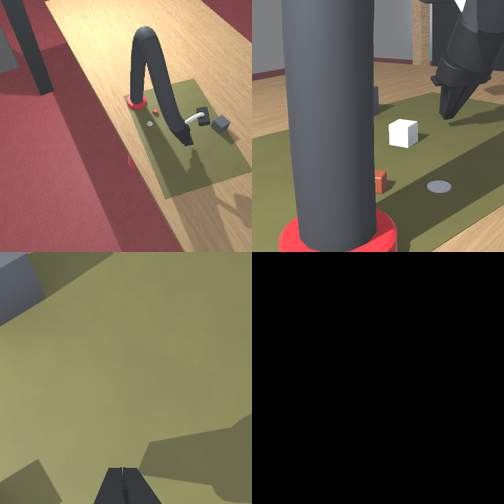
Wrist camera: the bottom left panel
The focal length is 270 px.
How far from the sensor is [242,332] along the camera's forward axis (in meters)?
0.21

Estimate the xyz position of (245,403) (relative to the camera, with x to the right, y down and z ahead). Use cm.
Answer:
(7.9, 1.7, 19.2)

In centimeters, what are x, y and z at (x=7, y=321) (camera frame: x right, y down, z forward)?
(-8.9, -4.2, 19.7)

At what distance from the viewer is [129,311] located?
0.21 meters

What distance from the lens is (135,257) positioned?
0.721 ft

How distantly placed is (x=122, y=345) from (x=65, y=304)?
2.15 inches

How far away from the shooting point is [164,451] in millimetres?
180

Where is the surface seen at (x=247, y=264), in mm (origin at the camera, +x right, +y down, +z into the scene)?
(94, -88, 223)

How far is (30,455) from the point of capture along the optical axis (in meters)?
0.17

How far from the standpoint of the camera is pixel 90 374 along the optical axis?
0.628 ft

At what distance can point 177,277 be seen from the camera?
0.22 meters

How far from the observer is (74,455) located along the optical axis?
0.578 ft

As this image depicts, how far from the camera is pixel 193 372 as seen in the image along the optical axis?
196mm
